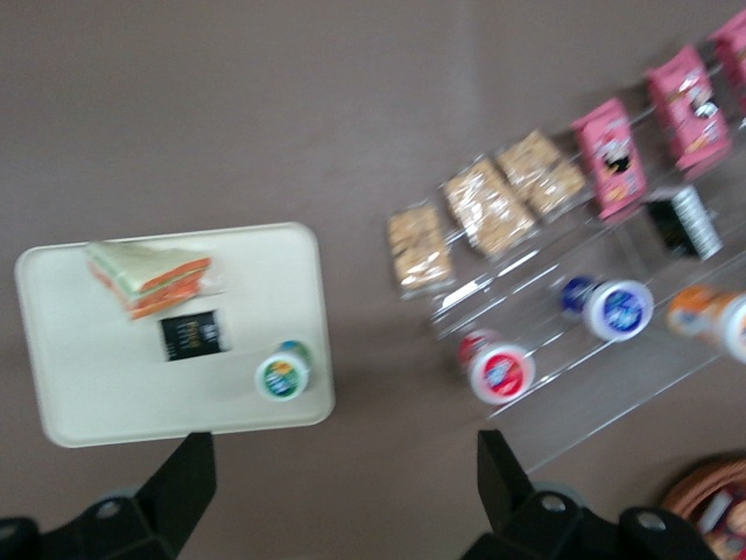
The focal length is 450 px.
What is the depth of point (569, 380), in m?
0.605
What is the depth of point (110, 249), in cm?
53.3
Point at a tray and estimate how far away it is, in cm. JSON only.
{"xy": [70, 351], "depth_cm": 58.4}
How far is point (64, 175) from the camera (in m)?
0.560
